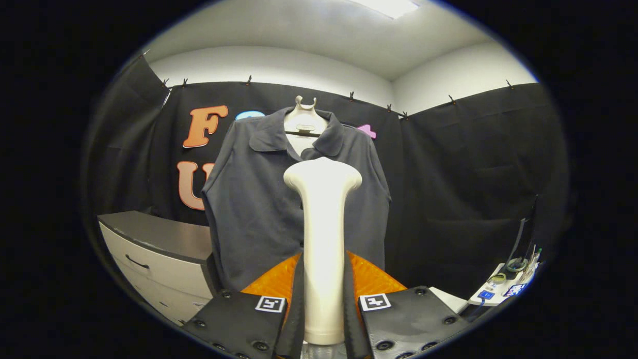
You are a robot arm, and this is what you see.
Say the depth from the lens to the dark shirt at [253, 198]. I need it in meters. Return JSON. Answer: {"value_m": 0.36}
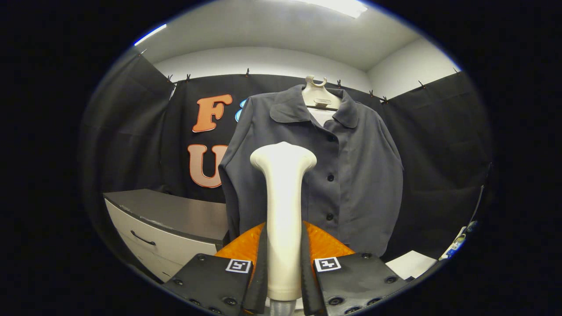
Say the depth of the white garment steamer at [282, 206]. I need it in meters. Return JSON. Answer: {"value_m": 0.12}
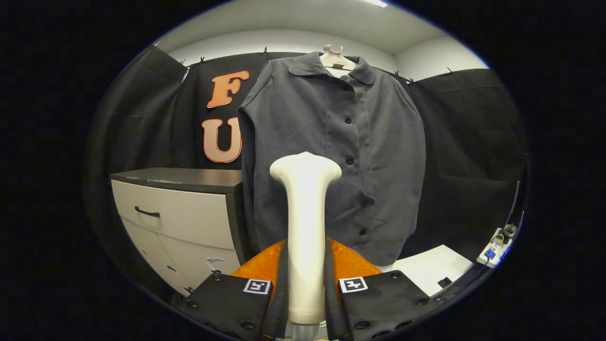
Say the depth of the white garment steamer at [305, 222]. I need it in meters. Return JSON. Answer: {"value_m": 0.12}
